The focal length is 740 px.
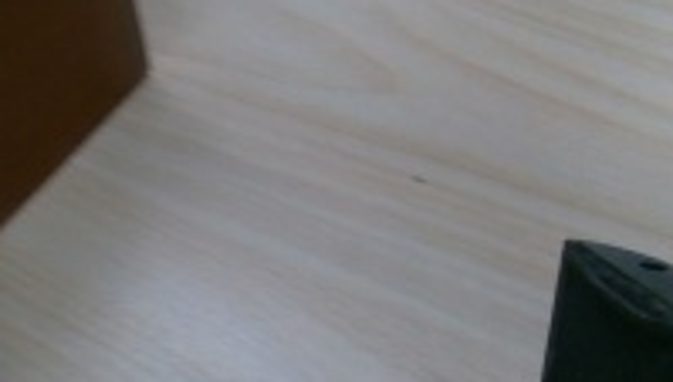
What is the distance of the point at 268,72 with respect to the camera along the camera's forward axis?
169 mm

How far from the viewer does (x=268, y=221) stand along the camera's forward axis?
5.70 inches

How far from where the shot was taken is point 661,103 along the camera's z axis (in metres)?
0.17

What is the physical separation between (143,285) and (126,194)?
0.88 inches

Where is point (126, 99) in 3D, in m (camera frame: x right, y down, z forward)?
(-0.047, -0.021, 0.162)

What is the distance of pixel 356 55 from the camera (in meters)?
0.17

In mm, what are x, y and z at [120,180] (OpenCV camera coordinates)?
(-45, -2, 149)

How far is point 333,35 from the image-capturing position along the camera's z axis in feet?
0.58

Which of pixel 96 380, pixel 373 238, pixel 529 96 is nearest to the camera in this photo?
pixel 96 380

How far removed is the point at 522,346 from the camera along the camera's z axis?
0.432ft

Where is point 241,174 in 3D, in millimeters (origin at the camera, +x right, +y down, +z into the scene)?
(-20, -3, 151)

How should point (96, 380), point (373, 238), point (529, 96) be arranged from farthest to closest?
point (529, 96) → point (373, 238) → point (96, 380)

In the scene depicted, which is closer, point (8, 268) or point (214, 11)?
point (8, 268)

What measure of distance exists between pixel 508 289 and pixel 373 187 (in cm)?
3.2

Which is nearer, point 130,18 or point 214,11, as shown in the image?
point 130,18

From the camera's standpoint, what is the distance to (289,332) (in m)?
0.13

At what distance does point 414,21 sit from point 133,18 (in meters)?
0.07

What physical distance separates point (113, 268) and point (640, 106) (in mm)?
112

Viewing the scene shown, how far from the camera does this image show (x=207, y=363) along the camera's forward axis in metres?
0.13

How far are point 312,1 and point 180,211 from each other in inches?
2.65

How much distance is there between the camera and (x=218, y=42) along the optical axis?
0.17 metres

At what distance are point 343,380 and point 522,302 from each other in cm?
3.5

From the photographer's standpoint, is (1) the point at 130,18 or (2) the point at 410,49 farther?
(2) the point at 410,49
